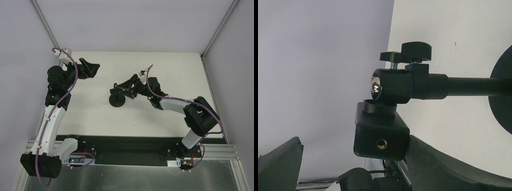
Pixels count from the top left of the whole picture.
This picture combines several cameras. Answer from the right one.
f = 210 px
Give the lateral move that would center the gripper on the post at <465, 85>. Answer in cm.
It's 9.5 centimeters right.
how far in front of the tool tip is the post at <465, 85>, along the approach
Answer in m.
Approx. 0.047 meters.
